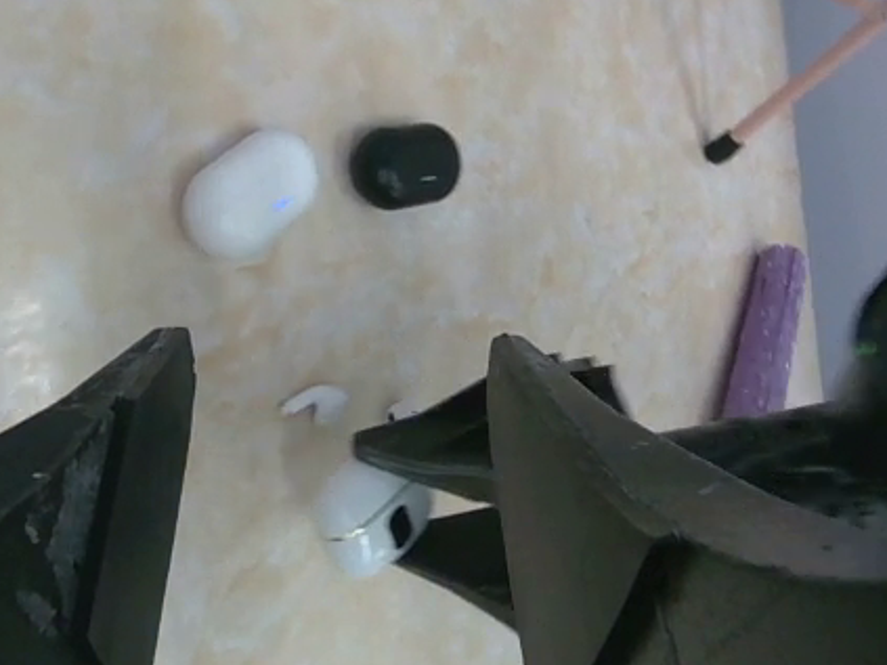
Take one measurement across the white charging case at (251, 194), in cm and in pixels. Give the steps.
Actual span: about 4.1 cm
Endpoints: (212, 161), (289, 226)
Span in the image = sqrt((289 - 212)^2 + (226 - 161)^2) = 101 px
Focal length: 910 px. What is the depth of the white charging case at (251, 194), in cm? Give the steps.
Distance = focal length * actual span / span in the image = 910 * 4.1 / 101 = 36.9 cm
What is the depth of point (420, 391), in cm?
45.4
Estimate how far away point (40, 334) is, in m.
0.320
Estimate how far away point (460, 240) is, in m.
0.483
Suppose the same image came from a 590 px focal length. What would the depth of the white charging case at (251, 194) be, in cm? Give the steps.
Distance = focal length * actual span / span in the image = 590 * 4.1 / 101 = 24.0 cm
